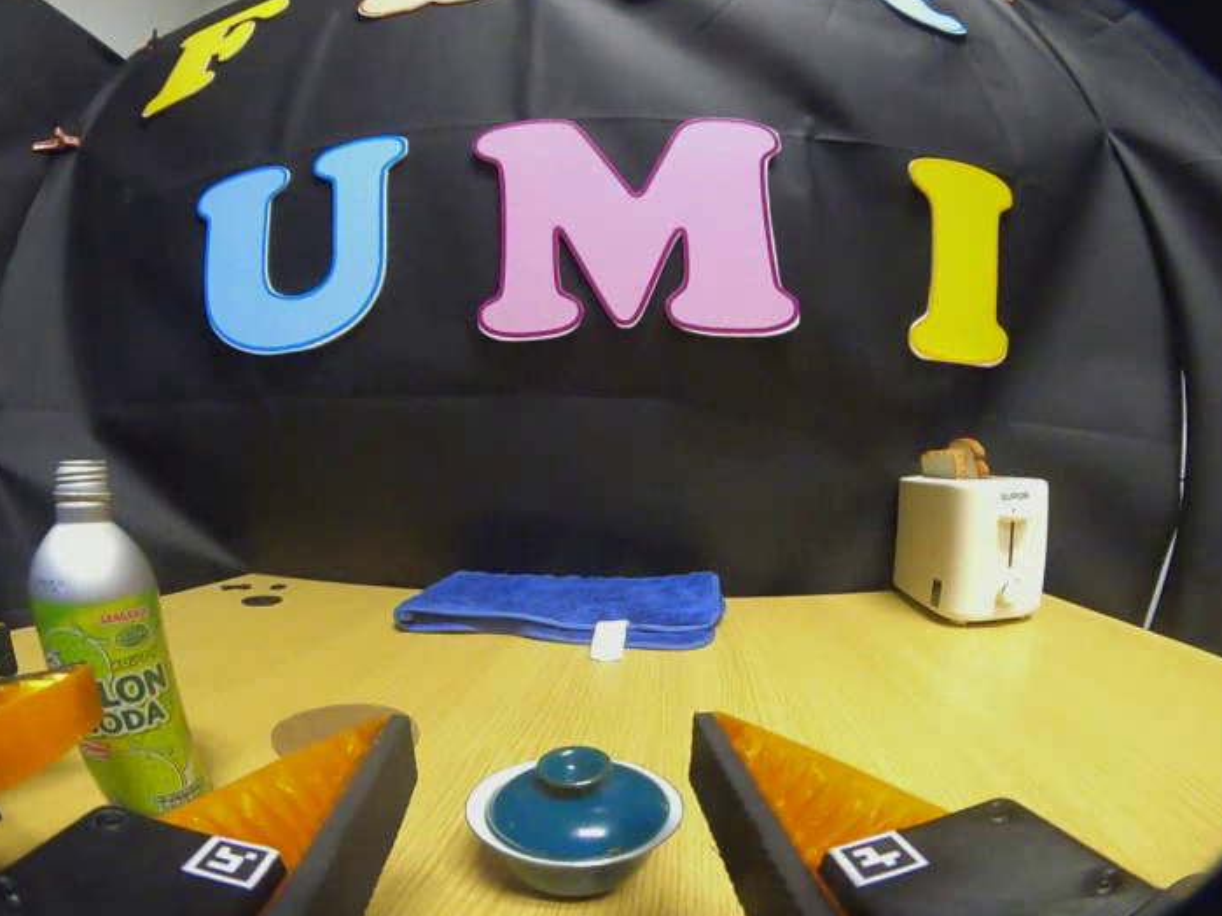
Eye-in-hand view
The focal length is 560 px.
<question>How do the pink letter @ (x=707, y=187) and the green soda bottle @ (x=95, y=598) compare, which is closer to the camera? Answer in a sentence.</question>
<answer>The green soda bottle is closest.</answer>
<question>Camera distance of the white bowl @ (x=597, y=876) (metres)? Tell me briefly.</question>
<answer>Roughly 0.151 m from the viewpoint.</answer>
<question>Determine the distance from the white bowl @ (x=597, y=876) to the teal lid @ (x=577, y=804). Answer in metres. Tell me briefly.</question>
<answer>0.034 m</answer>
